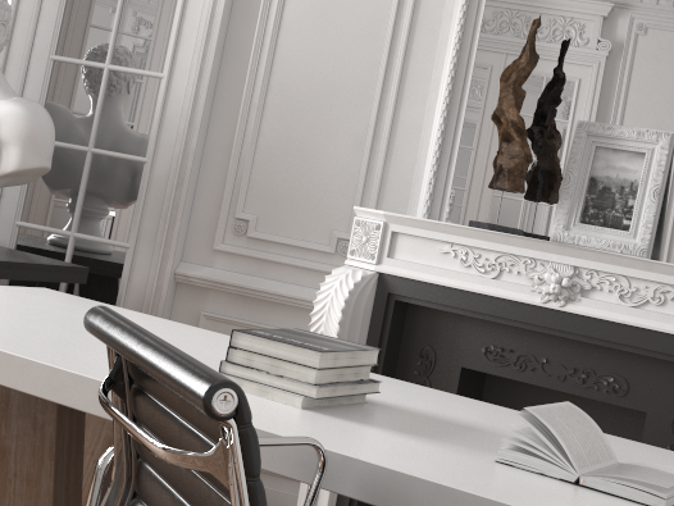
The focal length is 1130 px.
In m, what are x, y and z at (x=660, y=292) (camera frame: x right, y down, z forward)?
(0.95, 0.11, 3.33)

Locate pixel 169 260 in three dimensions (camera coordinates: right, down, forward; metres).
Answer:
(-0.63, 0.03, 4.30)

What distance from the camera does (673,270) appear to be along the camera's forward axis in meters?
3.29

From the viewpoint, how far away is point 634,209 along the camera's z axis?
3.70 meters

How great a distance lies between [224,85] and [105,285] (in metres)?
0.89

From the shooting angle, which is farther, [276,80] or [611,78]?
[276,80]

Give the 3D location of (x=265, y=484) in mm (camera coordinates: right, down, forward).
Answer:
(-260, 845, 4261)

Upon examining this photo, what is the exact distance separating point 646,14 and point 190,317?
6.59ft

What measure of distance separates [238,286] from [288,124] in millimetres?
637

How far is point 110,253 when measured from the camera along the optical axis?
4.38 m

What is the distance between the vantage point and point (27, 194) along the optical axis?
446cm

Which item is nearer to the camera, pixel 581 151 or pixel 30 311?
pixel 30 311

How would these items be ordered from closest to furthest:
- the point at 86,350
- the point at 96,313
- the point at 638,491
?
the point at 96,313, the point at 638,491, the point at 86,350

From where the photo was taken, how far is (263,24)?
4312mm

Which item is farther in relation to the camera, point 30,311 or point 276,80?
point 276,80

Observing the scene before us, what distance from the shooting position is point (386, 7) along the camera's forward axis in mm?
4211

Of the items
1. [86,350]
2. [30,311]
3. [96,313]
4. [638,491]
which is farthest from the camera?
[30,311]

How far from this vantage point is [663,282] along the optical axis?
3.32 m

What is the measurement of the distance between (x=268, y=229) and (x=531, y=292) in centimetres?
119

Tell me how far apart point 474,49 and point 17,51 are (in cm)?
183

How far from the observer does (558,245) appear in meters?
3.45

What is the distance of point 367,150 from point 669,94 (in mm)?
1118

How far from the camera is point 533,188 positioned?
3.92 metres
